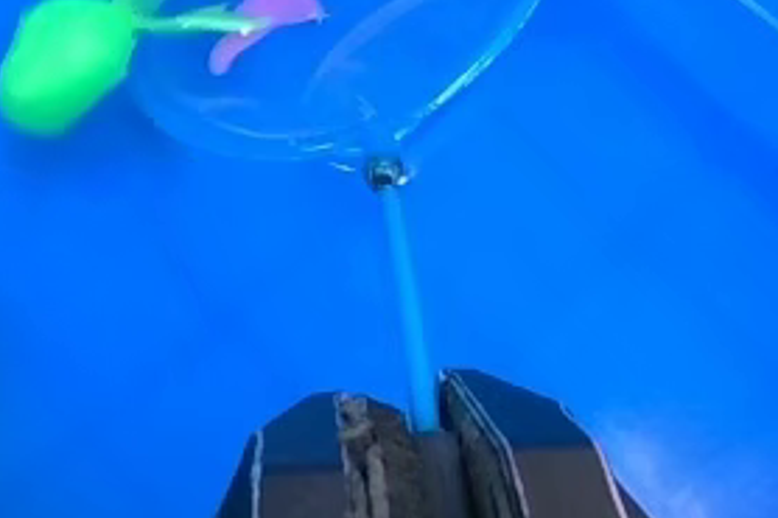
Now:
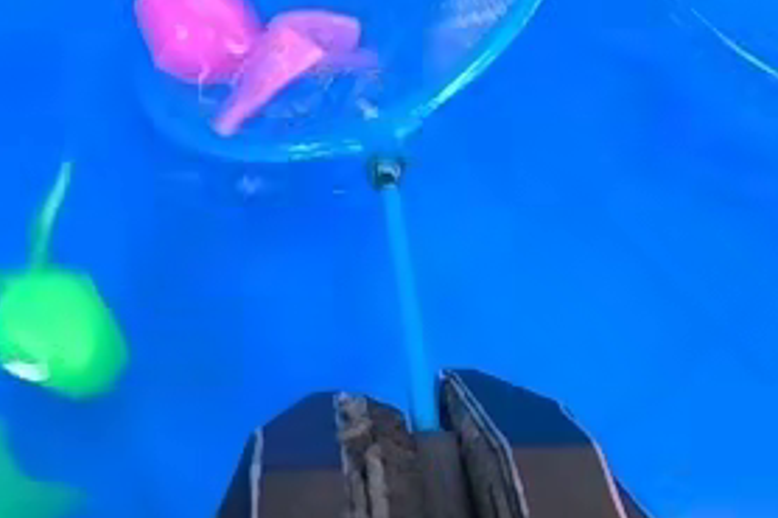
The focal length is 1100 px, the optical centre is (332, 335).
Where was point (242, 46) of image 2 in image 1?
moved
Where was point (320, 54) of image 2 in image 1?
moved
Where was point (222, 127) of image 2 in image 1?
moved
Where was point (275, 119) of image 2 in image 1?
moved
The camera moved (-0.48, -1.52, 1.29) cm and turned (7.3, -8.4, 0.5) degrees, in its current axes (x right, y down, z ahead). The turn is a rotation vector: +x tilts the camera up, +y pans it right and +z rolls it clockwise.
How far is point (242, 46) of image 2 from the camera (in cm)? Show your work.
Match in image 1: it moved, so can't triangulate
Depth by eye ≈ 17.6 cm
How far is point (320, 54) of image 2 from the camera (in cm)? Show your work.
Match in image 1: it moved, so can't triangulate
Depth by eye ≈ 17.3 cm
